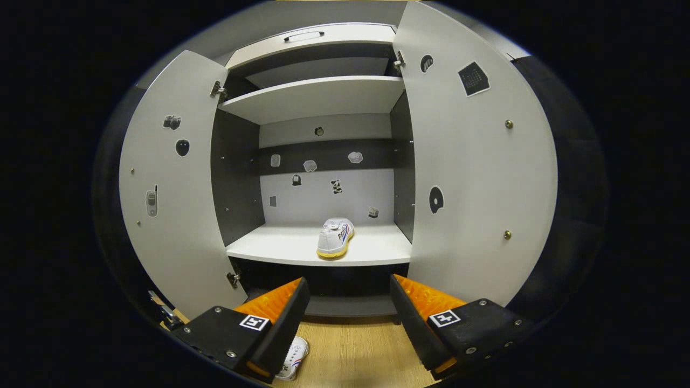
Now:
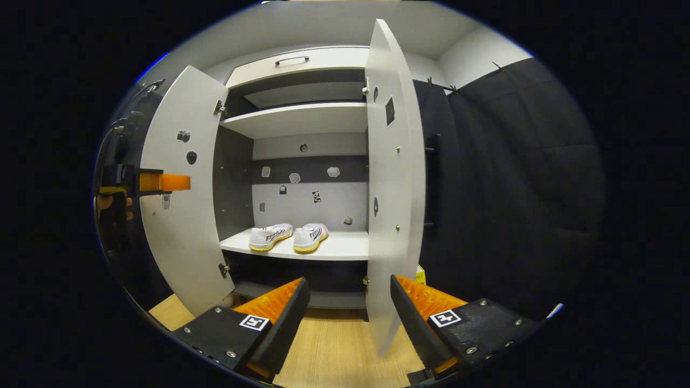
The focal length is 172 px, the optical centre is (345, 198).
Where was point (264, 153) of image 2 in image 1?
[273, 140]
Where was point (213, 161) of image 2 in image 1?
[210, 150]
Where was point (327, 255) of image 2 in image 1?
[358, 259]
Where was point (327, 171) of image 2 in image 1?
[348, 157]
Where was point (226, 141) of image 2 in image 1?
[226, 128]
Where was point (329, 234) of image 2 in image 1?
[354, 231]
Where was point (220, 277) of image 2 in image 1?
[229, 288]
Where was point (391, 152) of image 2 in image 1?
[482, 129]
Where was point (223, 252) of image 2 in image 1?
[230, 259]
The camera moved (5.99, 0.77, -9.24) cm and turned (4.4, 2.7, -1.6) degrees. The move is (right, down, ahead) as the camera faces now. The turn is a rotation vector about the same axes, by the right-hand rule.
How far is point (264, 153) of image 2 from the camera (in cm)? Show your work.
Match in image 1: (273, 140)
Lens distortion: too large to triangulate
Depth by eye ≈ 68.5 cm
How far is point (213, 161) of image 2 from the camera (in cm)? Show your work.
Match in image 1: (210, 150)
Lens distortion: too large to triangulate
Depth by eye ≈ 41.2 cm
